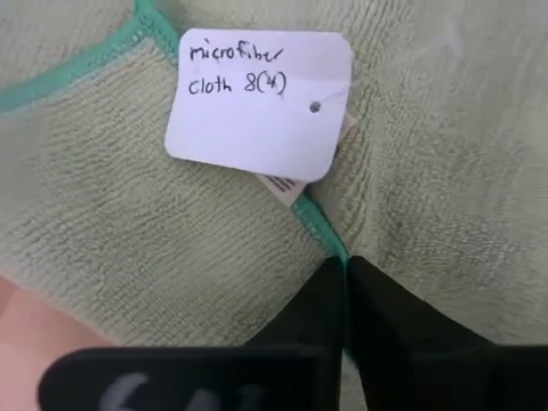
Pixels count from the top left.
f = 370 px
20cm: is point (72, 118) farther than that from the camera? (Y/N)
N

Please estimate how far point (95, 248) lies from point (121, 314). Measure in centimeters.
Approx. 2.0cm

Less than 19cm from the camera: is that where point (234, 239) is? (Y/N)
Y

